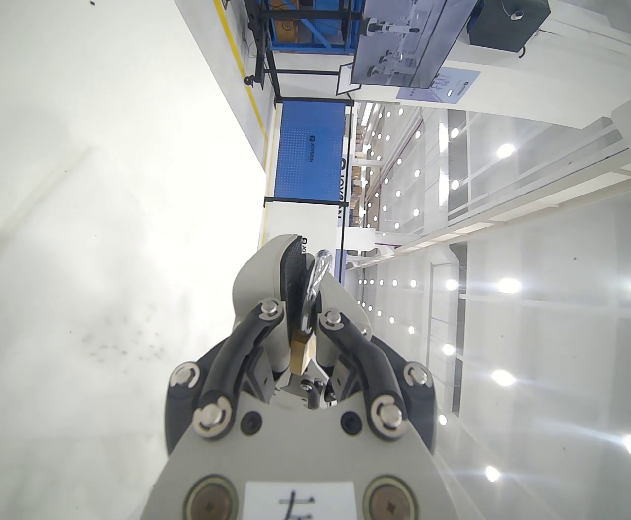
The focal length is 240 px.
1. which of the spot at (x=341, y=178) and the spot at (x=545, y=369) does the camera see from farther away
The spot at (x=545, y=369) sits farther back.
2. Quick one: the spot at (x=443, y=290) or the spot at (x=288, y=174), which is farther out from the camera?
I'd go with the spot at (x=443, y=290).
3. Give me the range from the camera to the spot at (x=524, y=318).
Somewhere near 4.12 meters.
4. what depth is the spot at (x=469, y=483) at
Approximately 4.26 meters.
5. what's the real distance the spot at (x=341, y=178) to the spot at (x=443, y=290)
Roughly 4.15 meters.
